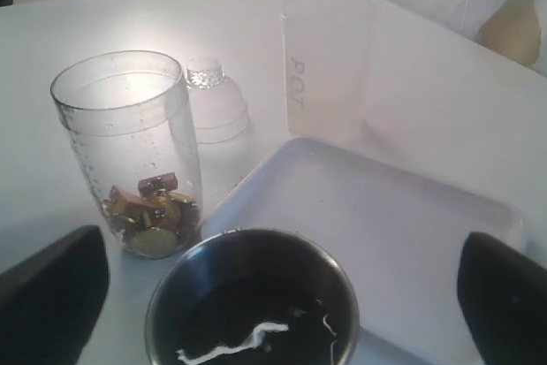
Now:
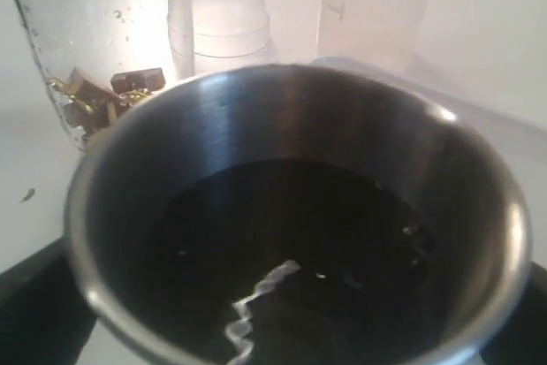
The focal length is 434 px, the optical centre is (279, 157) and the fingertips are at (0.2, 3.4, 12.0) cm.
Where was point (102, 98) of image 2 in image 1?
[139, 209]
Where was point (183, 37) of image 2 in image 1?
[188, 147]
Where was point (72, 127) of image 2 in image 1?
[117, 231]
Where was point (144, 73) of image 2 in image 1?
[162, 179]
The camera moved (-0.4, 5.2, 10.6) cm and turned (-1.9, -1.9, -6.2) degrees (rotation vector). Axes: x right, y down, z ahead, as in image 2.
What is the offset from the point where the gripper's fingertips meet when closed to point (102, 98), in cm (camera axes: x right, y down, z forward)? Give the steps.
Match in image 1: (139, 209)
Lens distortion: small
With the camera's turn undone = (139, 209) rotated by (1.9, 1.9, 6.2) degrees = (151, 180)
Shift in y = 180 - 98 = 82 px
Pixels from centre = 180 - 157 = 23 px
Depth = (focal length * move down - pixels from centre * move ahead) / shift = (434 * 5.2 - 23 * 10.6) / 82 = (2256.8 - 243.8) / 82 = 2013 / 82 = 24.5 cm
Right of the camera = (x - centre x) * depth / focal length = (102 - 279) * 24.5 / 434 = -10.0 cm
Down from the camera = (y - centre y) * depth / focal length = (98 - 157) * 24.5 / 434 = -3.3 cm
From the fingertips = (right, down, depth) - fingertips = (-10.0, -3.3, 24.5) - (0.2, 3.4, 12.0) = (-10.2, -6.7, 12.5) cm
Between the fingers? no
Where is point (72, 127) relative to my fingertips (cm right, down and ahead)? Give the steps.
Match in image 1: (117, 231)
Lens distortion: small
With the camera's turn undone = (117, 231) rotated by (1.9, 1.9, 6.2) degrees = (128, 199)
Shift in y = 199 - 127 = 72 px
Pixels from centre = 199 - 157 = 42 px
Depth = (focal length * move down - pixels from centre * move ahead) / shift = (434 * 5.2 - 42 * 10.6) / 72 = (2256.8 - 445.2) / 72 = 1811.6 / 72 = 25.2 cm
Right of the camera = (x - centre x) * depth / focal length = (72 - 279) * 25.2 / 434 = -12.0 cm
Down from the camera = (y - centre y) * depth / focal length = (127 - 157) * 25.2 / 434 = -1.7 cm
From the fingertips = (right, down, depth) - fingertips = (-12.0, -1.7, 25.2) - (0.2, 3.4, 12.0) = (-12.2, -5.1, 13.2) cm
Between the fingers? no
